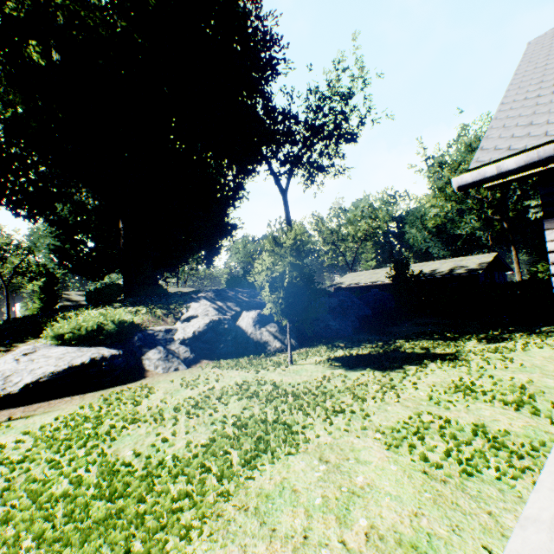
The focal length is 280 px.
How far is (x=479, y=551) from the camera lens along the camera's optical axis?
7.63 ft

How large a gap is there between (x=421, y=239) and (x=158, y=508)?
8705 centimetres

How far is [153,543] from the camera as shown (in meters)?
2.64

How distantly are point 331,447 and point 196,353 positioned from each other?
26.0 feet

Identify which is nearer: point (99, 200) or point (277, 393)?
point (277, 393)

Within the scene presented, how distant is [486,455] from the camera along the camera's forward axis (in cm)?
349

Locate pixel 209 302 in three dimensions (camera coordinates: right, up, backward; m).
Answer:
(-3.20, -1.22, -13.22)

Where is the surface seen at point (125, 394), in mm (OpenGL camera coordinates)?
(-4130, -3207, -7574)

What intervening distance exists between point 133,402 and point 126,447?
226 cm

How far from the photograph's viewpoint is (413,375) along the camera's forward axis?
735 centimetres

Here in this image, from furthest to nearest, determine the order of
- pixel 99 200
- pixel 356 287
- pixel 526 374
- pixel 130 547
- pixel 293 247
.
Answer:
pixel 356 287
pixel 99 200
pixel 293 247
pixel 526 374
pixel 130 547

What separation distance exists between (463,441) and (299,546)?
2798mm

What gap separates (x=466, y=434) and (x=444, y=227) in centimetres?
7796

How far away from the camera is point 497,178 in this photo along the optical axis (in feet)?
9.15

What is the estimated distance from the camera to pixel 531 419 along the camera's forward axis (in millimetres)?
4297

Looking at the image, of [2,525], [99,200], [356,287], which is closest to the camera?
[2,525]

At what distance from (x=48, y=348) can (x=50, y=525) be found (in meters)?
7.92

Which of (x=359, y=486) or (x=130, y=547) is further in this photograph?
(x=359, y=486)

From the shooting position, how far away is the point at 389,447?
398 cm

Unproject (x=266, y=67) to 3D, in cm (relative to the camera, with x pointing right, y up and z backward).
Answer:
(-76, 1466, -1934)

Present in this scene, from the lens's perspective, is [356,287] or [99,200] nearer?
[99,200]

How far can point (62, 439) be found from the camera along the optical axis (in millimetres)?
5020

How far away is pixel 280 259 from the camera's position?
9.74m
